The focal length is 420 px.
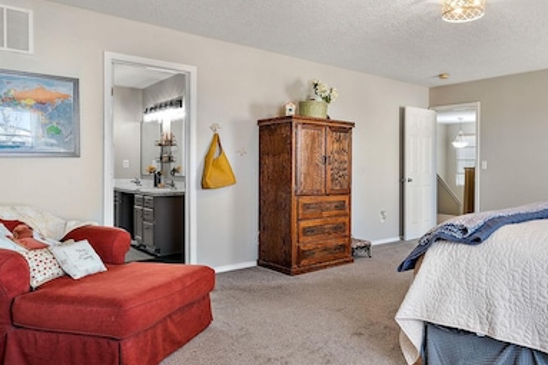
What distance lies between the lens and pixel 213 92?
175 inches

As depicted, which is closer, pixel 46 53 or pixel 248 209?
pixel 46 53

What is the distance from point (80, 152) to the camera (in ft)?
12.4

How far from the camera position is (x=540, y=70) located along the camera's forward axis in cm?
496

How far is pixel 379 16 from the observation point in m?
3.44

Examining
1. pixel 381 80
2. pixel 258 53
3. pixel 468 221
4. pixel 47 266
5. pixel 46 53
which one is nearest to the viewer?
pixel 468 221

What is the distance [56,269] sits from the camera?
2.67 meters

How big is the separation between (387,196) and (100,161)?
379 cm

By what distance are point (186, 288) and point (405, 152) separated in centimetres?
427

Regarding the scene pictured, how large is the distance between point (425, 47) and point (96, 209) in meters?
3.54

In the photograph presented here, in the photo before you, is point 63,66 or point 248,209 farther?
point 248,209

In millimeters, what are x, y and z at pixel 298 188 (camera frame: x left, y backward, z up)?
(-278, -4352, -53)

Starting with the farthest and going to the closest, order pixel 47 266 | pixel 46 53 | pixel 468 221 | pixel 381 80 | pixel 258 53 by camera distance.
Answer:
1. pixel 381 80
2. pixel 258 53
3. pixel 46 53
4. pixel 47 266
5. pixel 468 221

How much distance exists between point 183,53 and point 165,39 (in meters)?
0.21

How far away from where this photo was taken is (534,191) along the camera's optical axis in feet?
16.8

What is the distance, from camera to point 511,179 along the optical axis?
5.36m

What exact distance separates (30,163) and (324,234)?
2692mm

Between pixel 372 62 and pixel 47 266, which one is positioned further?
pixel 372 62

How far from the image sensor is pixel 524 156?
519 centimetres

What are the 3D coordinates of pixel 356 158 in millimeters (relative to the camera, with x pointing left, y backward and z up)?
(-1160, -5629, 338)

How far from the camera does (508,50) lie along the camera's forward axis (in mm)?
4202

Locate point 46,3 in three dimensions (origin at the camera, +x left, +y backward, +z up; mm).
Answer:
(1743, -3576, 1413)

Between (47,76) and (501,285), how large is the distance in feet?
11.6
